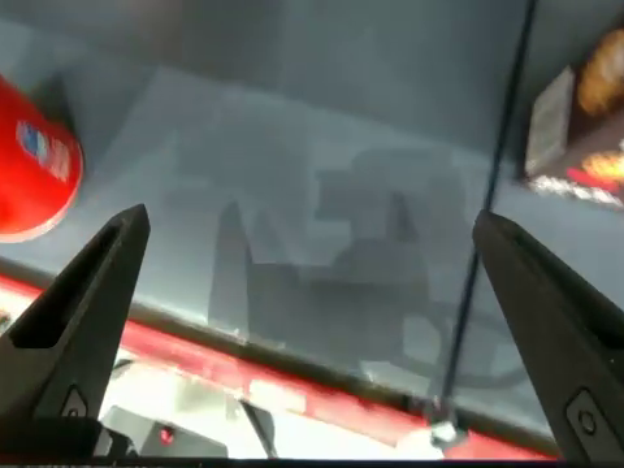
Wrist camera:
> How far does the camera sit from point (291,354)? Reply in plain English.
Point (291,354) has a depth from the camera of 19.3 cm.
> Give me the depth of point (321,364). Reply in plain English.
From the lens, point (321,364) is about 19.3 cm away.
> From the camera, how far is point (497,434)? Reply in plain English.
From where the picture was taken, point (497,434) is about 18.8 cm away.
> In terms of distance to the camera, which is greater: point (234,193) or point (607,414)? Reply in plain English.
Depth comparison of point (234,193) and point (607,414): the farther is point (234,193).
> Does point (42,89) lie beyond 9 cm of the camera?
Yes
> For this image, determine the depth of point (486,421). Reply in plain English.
The camera is separated from point (486,421) by 18.9 cm.
